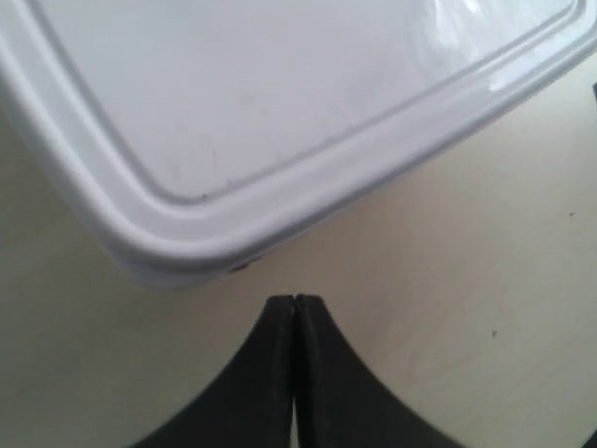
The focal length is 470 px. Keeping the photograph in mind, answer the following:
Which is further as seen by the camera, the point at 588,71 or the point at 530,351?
the point at 588,71

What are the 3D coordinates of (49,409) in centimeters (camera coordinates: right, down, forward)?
(-7.7, 5.7, 14.8)

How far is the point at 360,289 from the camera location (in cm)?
18.3

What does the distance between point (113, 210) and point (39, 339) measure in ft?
0.27

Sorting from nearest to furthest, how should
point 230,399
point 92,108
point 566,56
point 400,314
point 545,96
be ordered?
1. point 230,399
2. point 92,108
3. point 566,56
4. point 400,314
5. point 545,96

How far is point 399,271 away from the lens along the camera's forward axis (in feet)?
0.62

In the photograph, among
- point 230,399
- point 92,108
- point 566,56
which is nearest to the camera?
point 230,399

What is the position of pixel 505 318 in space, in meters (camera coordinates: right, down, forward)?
(0.086, 0.039, 0.200)

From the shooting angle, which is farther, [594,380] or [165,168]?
[594,380]

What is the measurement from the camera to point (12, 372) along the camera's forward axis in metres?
0.15

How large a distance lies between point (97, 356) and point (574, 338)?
19.2 centimetres

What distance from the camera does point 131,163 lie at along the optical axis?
98mm

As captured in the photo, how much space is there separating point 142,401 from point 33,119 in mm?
100

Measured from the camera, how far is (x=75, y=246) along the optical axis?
15.5 cm

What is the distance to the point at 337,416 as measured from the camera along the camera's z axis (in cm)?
6.9

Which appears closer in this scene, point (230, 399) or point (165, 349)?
point (230, 399)

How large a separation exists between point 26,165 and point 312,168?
103 mm

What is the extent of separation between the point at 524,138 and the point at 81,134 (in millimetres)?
191

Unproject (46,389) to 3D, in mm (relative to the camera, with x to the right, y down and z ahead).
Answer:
(-78, 51, 148)

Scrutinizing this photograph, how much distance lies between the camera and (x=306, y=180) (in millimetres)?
107

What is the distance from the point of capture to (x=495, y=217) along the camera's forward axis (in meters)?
0.21

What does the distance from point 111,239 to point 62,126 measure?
25 millimetres

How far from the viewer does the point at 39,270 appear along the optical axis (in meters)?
0.15
